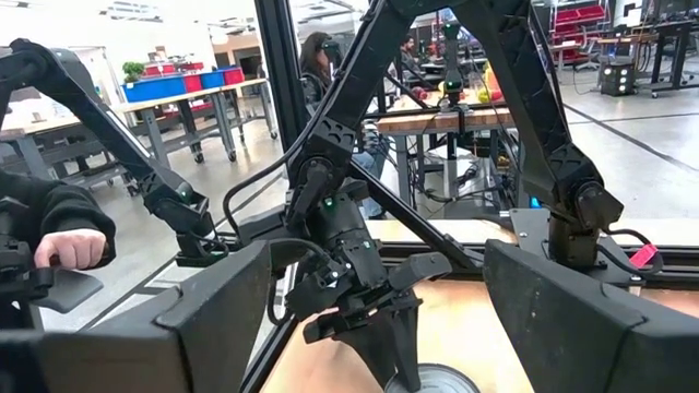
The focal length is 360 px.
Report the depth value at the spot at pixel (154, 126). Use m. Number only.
3.55
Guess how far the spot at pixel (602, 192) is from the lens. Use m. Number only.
0.41
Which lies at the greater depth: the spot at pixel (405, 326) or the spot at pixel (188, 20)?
spot at pixel (188, 20)
